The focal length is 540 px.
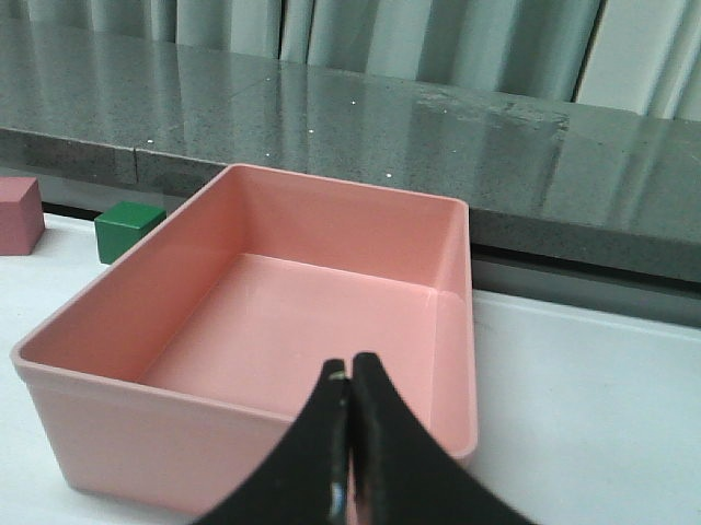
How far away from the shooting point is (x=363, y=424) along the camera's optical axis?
0.088m

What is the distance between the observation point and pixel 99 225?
0.527 meters

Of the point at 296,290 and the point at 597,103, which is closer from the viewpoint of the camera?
the point at 296,290

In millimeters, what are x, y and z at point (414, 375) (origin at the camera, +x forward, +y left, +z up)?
(442, -55, -103)

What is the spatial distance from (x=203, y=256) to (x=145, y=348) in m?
0.110

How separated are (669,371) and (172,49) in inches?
38.90

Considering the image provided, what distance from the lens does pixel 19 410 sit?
374 millimetres

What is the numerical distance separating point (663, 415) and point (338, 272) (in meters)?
0.314

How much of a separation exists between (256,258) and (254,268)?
1.9 centimetres

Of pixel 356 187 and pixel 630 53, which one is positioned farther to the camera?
pixel 630 53

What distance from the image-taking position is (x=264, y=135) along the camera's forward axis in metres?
0.668

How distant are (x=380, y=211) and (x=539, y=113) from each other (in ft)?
1.902

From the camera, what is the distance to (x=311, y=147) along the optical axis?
0.653 m

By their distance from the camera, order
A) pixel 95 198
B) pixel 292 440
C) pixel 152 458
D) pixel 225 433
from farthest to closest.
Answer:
pixel 95 198
pixel 152 458
pixel 225 433
pixel 292 440

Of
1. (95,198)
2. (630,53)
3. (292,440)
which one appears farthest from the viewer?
(630,53)

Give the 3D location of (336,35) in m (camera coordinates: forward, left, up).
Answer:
(1.121, 0.021, 0.444)

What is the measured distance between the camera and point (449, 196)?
0.559 metres

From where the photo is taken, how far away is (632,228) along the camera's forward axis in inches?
21.19

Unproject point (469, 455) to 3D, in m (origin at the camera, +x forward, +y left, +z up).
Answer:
(0.254, -0.057, -0.096)

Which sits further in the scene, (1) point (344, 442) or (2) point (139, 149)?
(2) point (139, 149)

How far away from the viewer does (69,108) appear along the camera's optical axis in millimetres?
655

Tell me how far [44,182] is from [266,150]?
0.811 feet

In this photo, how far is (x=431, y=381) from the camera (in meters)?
0.439
